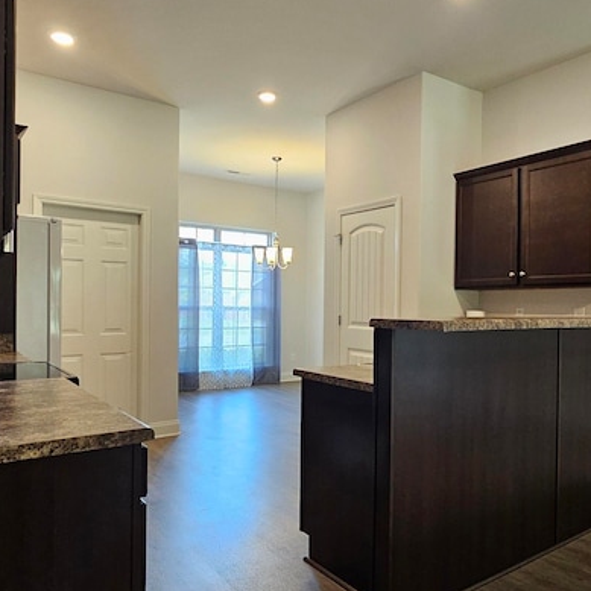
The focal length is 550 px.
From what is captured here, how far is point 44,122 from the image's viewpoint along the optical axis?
4648 mm

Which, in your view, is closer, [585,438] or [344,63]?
[585,438]

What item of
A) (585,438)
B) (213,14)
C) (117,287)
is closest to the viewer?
(585,438)

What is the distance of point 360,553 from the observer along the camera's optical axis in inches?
86.3

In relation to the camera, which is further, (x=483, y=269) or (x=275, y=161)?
(x=275, y=161)

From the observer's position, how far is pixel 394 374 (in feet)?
6.57

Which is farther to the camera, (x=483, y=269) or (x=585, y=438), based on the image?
(x=483, y=269)

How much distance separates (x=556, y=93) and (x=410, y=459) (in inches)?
131

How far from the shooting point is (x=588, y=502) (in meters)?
2.82

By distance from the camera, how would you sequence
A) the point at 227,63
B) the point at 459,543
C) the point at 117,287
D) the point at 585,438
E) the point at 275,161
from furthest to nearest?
1. the point at 275,161
2. the point at 117,287
3. the point at 227,63
4. the point at 585,438
5. the point at 459,543

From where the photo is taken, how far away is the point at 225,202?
27.1ft

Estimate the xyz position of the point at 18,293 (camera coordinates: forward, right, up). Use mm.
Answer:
(3617, -1746, 7)

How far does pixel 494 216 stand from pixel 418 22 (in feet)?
4.90

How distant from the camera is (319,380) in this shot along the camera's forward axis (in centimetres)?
239

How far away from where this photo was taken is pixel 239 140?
247 inches

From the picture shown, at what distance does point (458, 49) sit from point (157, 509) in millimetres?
3650

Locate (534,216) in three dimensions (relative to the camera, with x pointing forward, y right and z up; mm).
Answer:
(3800, 1715, 566)

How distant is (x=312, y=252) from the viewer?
9057 mm

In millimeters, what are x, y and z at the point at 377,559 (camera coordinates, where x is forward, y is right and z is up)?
(2046, 317, -1009)

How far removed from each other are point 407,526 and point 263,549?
3.10ft

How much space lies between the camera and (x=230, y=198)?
832 centimetres

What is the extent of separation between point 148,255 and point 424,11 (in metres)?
3.09

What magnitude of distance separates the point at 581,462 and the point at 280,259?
4556 millimetres
